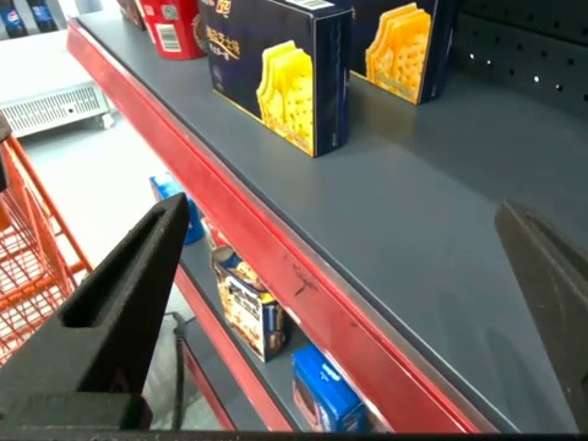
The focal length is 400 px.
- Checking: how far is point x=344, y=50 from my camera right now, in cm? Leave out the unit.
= 25.8
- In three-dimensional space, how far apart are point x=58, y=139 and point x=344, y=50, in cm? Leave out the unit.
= 186.0
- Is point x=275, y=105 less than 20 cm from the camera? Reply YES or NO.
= NO
